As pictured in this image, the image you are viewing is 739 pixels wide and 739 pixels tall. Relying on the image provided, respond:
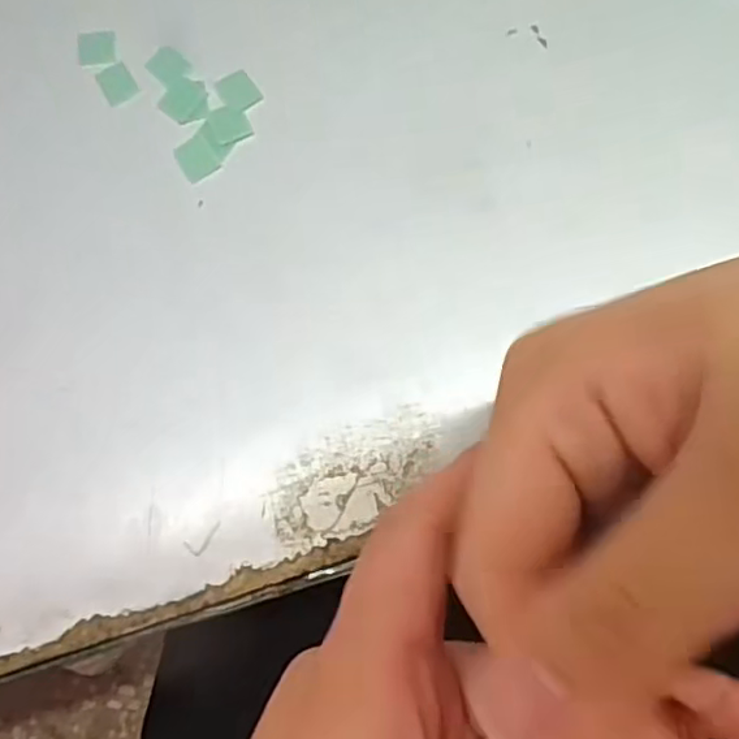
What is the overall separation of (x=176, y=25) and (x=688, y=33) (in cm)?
15.0

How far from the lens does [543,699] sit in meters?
0.11

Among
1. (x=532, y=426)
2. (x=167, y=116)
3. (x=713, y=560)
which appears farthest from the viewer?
(x=167, y=116)

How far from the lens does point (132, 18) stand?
22.5cm

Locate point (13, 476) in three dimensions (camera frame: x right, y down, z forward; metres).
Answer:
(-0.108, 0.032, 0.223)

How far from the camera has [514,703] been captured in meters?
0.11

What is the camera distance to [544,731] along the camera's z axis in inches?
4.26

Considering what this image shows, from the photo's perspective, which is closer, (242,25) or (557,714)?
(557,714)

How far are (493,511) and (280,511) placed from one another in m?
0.08

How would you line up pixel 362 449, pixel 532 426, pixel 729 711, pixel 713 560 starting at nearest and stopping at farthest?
pixel 713 560
pixel 532 426
pixel 729 711
pixel 362 449

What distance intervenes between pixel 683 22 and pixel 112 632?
230 mm

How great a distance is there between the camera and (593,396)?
0.12 m

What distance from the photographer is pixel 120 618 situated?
0.638 ft

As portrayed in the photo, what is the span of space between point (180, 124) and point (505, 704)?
0.590 feet

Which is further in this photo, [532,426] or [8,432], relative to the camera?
[8,432]

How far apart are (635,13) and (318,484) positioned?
161 mm

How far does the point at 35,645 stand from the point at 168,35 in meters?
0.18

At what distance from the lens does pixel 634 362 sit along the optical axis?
12.0cm

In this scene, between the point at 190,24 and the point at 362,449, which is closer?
the point at 362,449

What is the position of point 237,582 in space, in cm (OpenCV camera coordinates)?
(-3.5, 5.6, 19.5)

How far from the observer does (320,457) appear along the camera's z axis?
19.7cm

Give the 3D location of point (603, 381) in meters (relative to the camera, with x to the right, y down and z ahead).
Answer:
(0.039, 0.002, 0.122)

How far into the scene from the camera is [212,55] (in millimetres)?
221
